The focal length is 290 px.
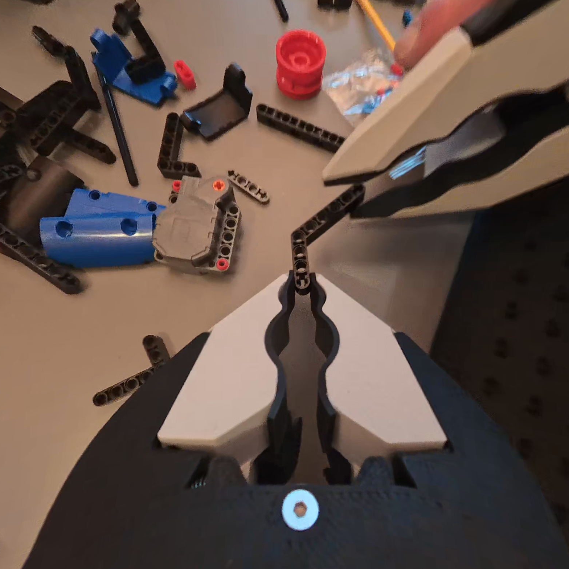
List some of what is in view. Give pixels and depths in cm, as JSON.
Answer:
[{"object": "grey motor block", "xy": [195, 230], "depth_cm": 15.5}, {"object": "blue shell", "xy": [97, 233], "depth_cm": 16.2}, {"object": "black bent Lego beam", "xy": [325, 218], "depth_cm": 14.4}, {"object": "long black beam", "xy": [299, 128], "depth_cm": 19.0}, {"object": "dark perforated mat", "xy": [538, 335], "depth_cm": 14.4}, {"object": "small parts bag", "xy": [361, 83], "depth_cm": 20.6}]

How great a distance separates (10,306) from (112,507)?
0.548 ft

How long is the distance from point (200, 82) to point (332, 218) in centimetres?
14.1

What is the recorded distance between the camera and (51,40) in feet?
0.661

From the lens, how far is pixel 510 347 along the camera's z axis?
0.143m

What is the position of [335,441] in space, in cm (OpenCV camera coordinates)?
(1.3, 3.9, 6.8)

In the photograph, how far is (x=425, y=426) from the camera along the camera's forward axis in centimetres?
6.2

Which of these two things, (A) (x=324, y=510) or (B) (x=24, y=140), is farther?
(B) (x=24, y=140)

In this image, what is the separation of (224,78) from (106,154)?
8.5 centimetres

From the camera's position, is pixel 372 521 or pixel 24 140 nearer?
pixel 372 521

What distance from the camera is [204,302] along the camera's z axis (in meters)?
0.170

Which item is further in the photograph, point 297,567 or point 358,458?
point 358,458

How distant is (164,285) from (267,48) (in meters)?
0.177

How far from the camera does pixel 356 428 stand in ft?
0.206

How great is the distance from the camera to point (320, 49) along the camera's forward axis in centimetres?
19.1

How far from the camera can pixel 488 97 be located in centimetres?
10.1

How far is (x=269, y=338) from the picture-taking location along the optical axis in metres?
0.094

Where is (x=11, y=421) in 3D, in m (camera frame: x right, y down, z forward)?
(-0.138, 0.071, 0.153)
